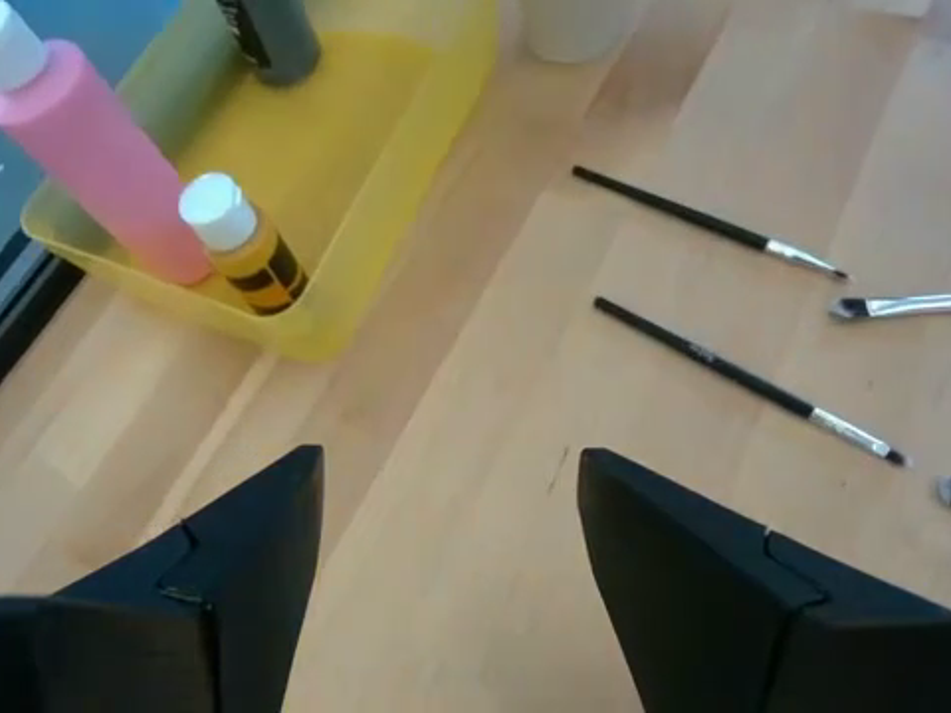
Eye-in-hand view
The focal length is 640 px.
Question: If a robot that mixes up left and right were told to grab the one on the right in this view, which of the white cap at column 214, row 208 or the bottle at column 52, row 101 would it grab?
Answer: The bottle

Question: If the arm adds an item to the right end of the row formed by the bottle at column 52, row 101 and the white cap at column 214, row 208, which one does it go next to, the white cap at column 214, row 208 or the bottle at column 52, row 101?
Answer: The white cap

